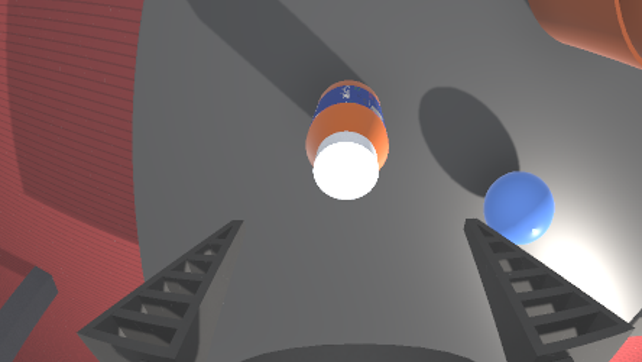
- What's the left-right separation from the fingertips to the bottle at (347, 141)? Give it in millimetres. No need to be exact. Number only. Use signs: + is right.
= -3
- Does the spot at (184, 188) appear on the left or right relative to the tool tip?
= left
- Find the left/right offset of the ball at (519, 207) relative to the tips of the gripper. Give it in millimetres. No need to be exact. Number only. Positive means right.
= 114
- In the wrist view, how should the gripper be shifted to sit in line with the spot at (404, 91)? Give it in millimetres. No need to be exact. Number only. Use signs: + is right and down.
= (34, -21)
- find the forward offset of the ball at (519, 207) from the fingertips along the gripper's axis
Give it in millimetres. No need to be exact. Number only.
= 74
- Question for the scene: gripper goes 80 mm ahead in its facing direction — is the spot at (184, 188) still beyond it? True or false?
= True.
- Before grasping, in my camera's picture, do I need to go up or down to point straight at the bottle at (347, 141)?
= up
